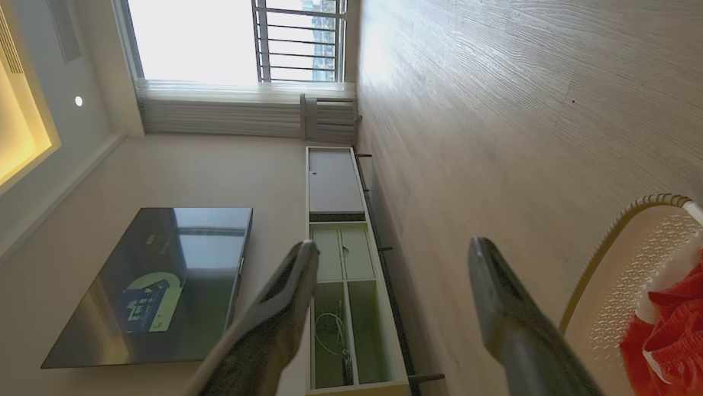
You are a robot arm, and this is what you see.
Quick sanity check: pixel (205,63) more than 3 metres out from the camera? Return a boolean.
true
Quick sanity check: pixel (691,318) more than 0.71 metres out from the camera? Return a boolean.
false
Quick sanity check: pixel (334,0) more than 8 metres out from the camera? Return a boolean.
false
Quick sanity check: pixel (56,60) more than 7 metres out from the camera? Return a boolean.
false
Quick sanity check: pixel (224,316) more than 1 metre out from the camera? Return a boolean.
true
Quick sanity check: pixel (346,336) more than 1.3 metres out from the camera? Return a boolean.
true
